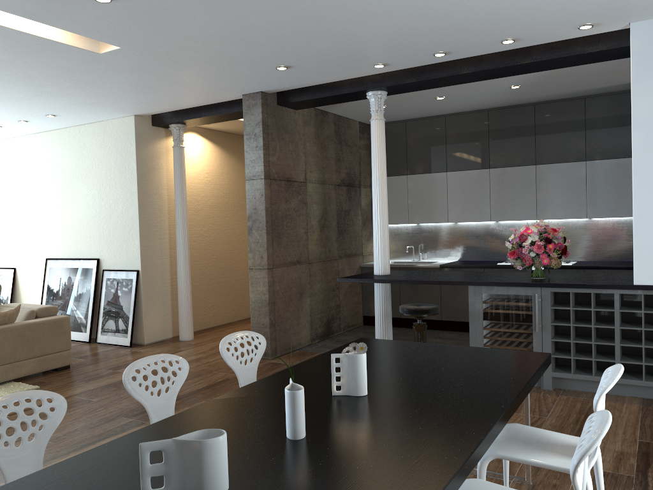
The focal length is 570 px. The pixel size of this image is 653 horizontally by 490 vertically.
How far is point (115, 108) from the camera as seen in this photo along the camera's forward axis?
22.7 feet

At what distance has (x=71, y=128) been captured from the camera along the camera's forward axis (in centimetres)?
796

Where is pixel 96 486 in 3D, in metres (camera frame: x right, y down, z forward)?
(-0.69, 0.72, 1.70)

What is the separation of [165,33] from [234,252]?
498 cm

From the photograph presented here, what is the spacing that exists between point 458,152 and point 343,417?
20.5 ft

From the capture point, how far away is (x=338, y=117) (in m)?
7.75

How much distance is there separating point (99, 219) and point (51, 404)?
18.9 feet

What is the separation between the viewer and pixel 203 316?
837cm

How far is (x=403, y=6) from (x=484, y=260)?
16.1 ft

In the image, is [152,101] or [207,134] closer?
[152,101]

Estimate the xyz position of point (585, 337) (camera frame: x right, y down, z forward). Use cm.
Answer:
(226, 80, 493)

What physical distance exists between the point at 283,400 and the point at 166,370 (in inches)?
155

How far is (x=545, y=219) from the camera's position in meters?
7.35

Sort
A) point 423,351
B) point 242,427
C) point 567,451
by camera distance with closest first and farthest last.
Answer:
point 242,427
point 567,451
point 423,351

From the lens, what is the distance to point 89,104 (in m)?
6.62

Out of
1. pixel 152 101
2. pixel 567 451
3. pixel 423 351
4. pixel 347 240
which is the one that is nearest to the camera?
pixel 567 451

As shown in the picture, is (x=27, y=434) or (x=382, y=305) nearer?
(x=27, y=434)

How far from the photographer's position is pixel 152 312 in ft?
24.7

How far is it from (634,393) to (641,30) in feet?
9.51

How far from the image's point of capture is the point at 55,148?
817 cm

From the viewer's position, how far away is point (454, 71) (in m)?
5.45

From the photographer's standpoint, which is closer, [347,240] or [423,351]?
[423,351]

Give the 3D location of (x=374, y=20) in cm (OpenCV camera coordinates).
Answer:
(35, -167, 420)
